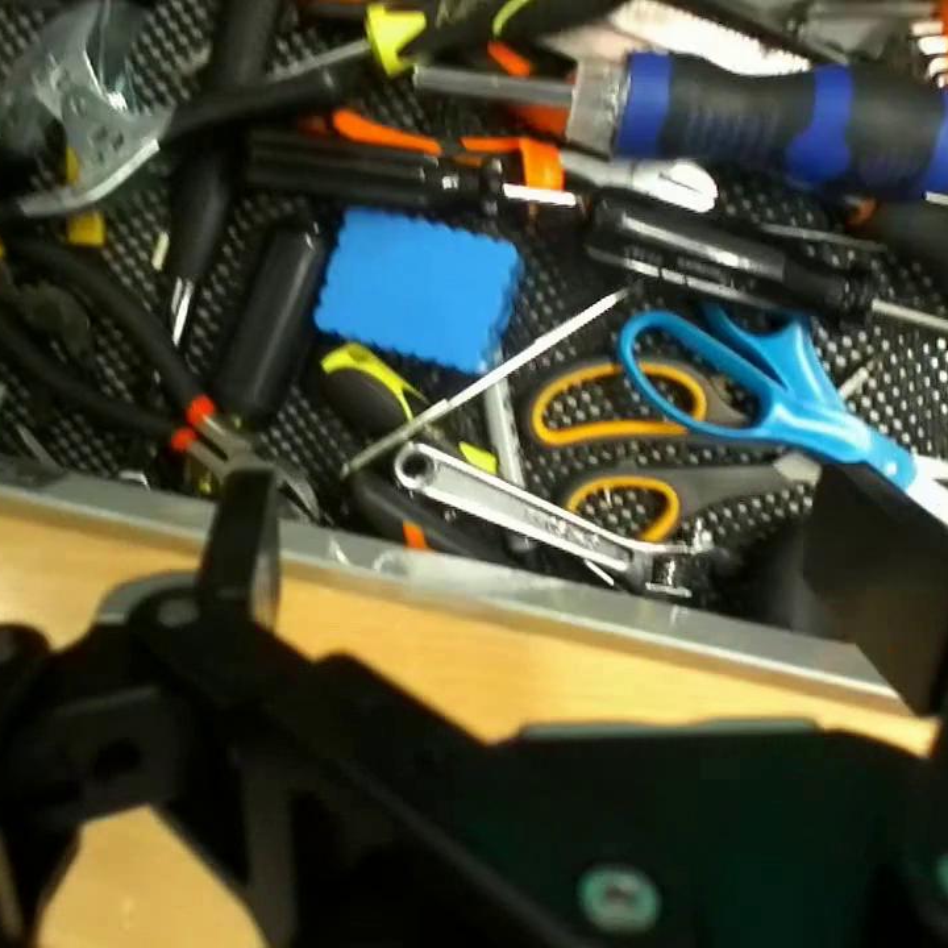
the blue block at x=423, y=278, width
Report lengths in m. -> 0.050 m.
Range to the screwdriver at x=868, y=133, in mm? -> 320 mm.
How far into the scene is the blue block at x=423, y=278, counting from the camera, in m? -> 0.371 m.
